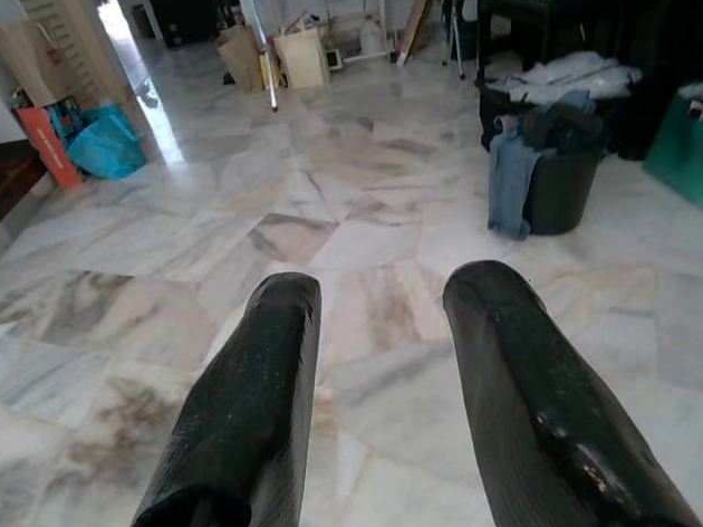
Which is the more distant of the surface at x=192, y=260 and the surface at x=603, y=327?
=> surface at x=192, y=260
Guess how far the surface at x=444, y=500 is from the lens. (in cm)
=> 81.1
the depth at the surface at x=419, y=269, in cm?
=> 127.0
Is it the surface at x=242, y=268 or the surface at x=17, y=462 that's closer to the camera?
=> surface at x=17, y=462
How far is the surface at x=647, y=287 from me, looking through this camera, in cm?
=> 108.9
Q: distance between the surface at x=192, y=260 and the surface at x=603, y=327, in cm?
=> 119.4
